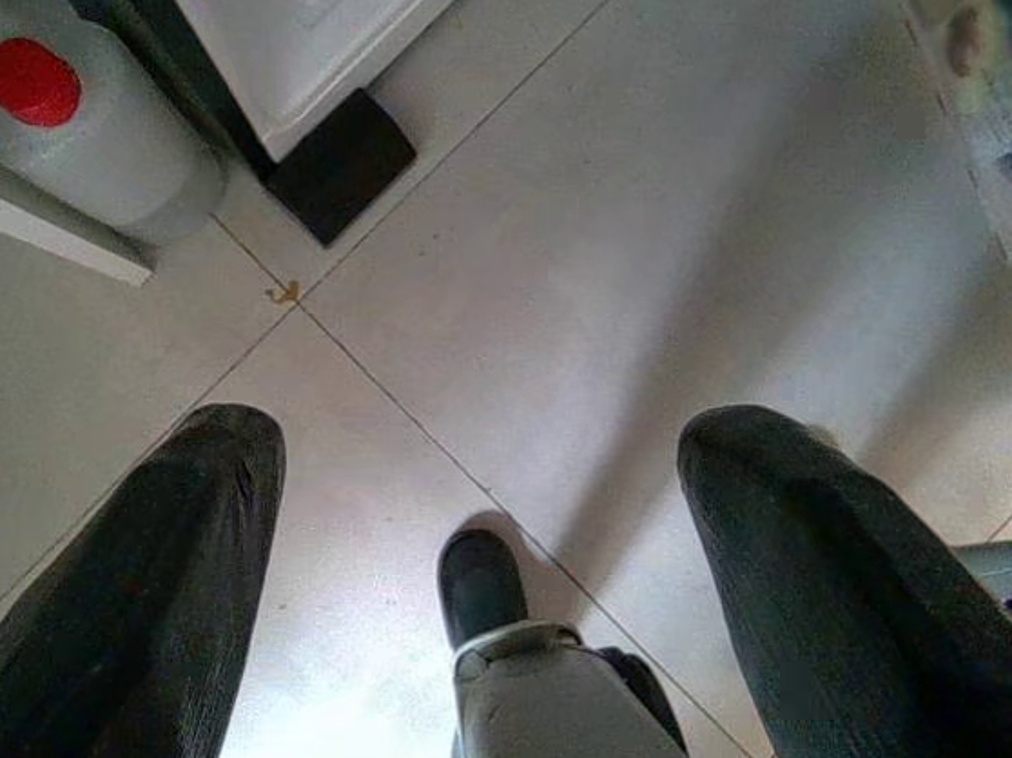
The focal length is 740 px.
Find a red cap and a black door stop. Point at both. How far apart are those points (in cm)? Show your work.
Red cap: pixel (35, 84), depth ≈ 37.5 cm
Black door stop: pixel (338, 164), depth ≈ 58.0 cm
Gap in the image plane ≈ 13.0 cm
Depth gap = 58.0 - 37.5 = 20.5 cm
Total distance = √(gap in the image plane² + depth gap²) = √(13.0² + 20.5²) = 24.3 cm
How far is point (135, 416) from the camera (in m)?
0.617
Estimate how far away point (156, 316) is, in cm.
61.8
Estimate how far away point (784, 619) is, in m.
0.075
